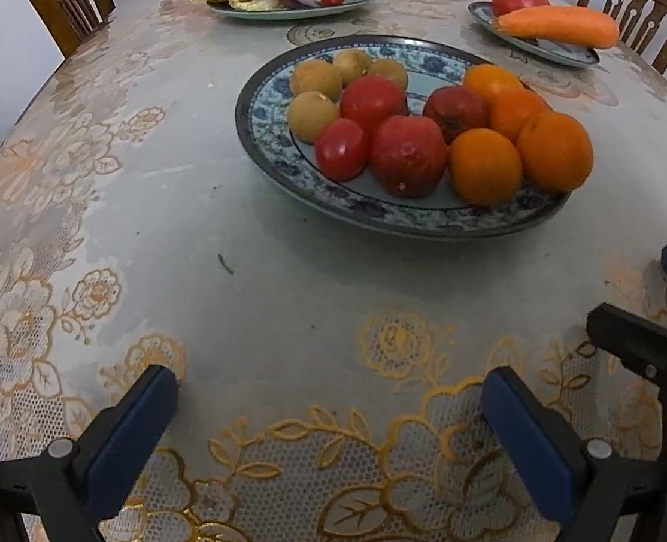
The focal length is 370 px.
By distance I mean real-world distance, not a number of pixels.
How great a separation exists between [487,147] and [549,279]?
61 millimetres

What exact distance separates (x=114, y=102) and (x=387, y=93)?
19.6cm

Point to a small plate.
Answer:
(572, 56)

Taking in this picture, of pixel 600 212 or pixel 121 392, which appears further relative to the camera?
pixel 600 212

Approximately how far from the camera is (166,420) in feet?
0.323

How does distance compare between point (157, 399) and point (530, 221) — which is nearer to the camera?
point (157, 399)

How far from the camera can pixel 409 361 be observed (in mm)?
119

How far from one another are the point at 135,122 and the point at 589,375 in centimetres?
27.3

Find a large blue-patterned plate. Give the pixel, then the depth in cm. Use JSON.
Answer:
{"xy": [405, 227], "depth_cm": 12.5}

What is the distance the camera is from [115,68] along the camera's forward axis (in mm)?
243

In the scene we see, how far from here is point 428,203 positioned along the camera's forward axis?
146mm

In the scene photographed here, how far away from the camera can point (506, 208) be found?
5.58 inches

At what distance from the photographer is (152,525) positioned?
8.6 centimetres

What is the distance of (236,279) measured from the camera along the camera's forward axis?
135mm

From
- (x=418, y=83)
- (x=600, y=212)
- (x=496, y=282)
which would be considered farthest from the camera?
(x=418, y=83)

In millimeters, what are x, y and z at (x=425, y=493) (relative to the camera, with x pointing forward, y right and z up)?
(96, 28, -69)

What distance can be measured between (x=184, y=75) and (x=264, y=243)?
171 millimetres

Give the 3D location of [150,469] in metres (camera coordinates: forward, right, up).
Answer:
(0.097, -0.060, -0.065)

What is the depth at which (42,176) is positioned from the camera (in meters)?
0.171
